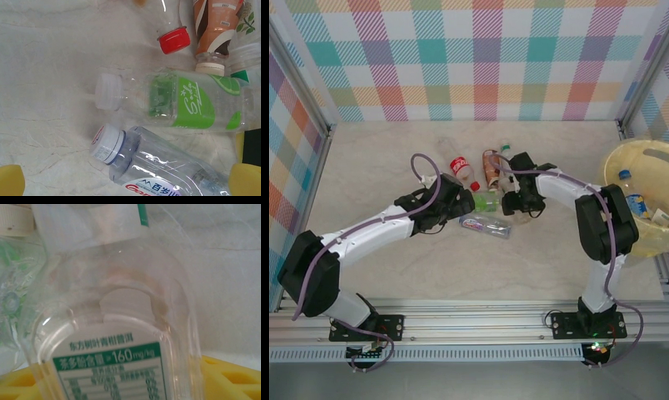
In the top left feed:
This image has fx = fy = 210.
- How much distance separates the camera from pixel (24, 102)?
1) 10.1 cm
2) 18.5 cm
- 2
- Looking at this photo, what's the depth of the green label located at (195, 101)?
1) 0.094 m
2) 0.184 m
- 2
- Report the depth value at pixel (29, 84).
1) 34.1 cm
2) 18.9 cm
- 2
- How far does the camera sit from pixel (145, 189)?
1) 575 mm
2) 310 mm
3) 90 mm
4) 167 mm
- 4
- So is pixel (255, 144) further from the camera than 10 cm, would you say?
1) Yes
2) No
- 1
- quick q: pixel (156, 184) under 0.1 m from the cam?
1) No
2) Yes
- 1
